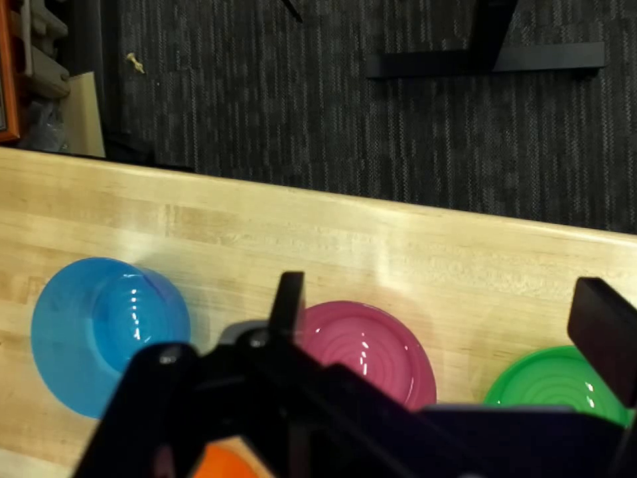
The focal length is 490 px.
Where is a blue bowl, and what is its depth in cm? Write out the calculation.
Pixel: (109, 309)
Edge pixels: (42, 376), (160, 275)
Size in pixels = sqrt((160 - 42)**2 + (376 - 275)**2) = 155 px
Real size ~ 11.9 cm
Depth = focal length * real size / size in pixels = 490 * 11.9 / 155 = 37.6 cm
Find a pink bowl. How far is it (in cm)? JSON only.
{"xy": [352, 336], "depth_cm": 35.6}
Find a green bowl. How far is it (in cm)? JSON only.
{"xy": [552, 379], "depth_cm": 34.2}
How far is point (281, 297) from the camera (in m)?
0.14
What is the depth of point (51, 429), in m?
0.42
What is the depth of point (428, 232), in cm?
36.0
